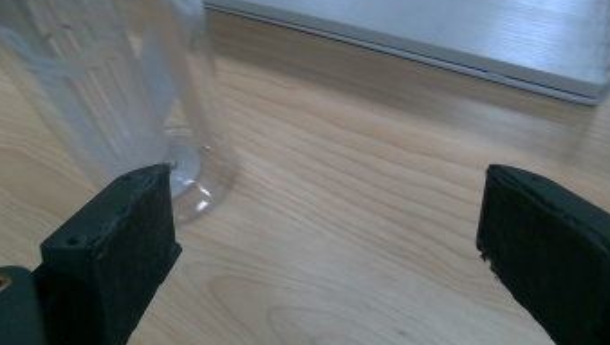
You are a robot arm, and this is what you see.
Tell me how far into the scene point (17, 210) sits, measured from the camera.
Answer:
203 mm
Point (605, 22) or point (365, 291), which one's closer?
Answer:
point (365, 291)
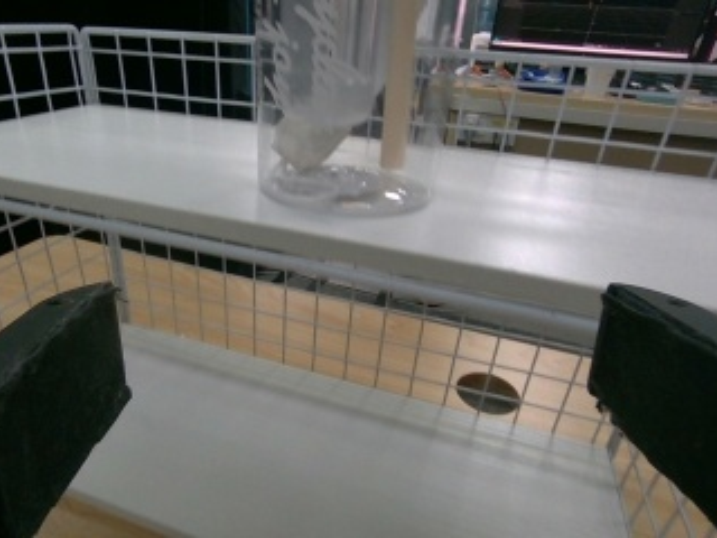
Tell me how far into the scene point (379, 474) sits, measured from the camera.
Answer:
302 mm
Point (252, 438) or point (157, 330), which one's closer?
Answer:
point (252, 438)
